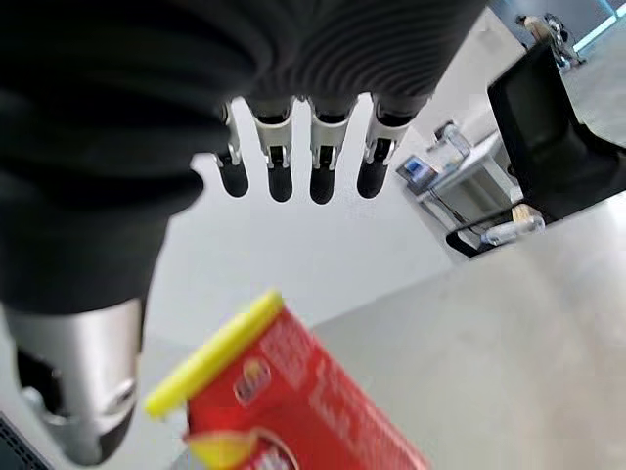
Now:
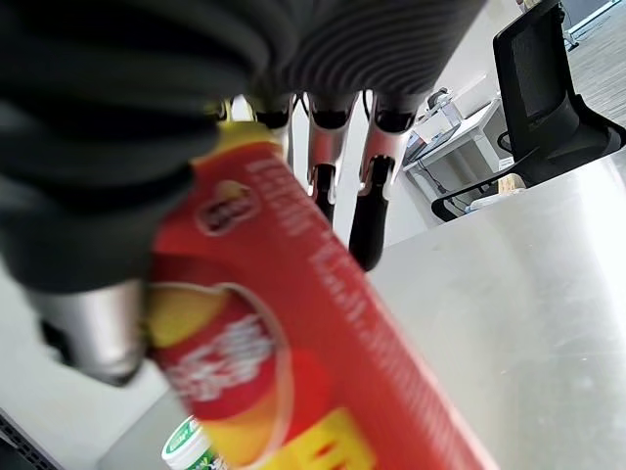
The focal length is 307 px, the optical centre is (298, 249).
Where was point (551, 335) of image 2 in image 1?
[539, 395]
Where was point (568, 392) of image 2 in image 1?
[550, 453]
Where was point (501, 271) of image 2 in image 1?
[499, 325]
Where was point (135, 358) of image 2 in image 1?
on the gripper
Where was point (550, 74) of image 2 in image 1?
[549, 109]
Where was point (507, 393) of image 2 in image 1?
[500, 452]
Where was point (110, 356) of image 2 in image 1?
on the gripper
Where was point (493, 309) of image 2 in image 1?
[491, 366]
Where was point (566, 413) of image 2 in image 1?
out of view
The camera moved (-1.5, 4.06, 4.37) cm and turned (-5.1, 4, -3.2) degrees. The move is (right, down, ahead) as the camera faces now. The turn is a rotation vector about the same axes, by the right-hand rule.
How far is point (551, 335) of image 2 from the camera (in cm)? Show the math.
Same point in image 1: (539, 395)
Lens distortion: small
With the camera's turn undone = (539, 395) rotated by (5.1, -4, 3.2) degrees = (491, 368)
Parallax in x = 491 - 551 = -60 px
Pixels from centre = 491 - 298 = 193 px
Depth = (focal length · move right - pixels from centre · move ahead) / parallax = (307 · (-1.5) - 193 · 4.37) / (-60) = (-460.5 - 843.41) / (-60) = -1303.91 / (-60) = 21.7 cm
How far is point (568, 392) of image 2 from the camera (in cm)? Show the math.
Same point in image 1: (550, 453)
Lens distortion: small
With the camera's turn undone = (550, 453) rotated by (5.1, -4, 3.2) degrees = (495, 419)
Parallax in x = 495 - 568 = -73 px
Pixels from centre = 495 - 298 = 197 px
Depth = (focal length · move right - pixels from centre · move ahead) / parallax = (307 · (-1.5) - 197 · 4.37) / (-73) = (-460.5 - 860.89) / (-73) = -1321.39 / (-73) = 18.1 cm
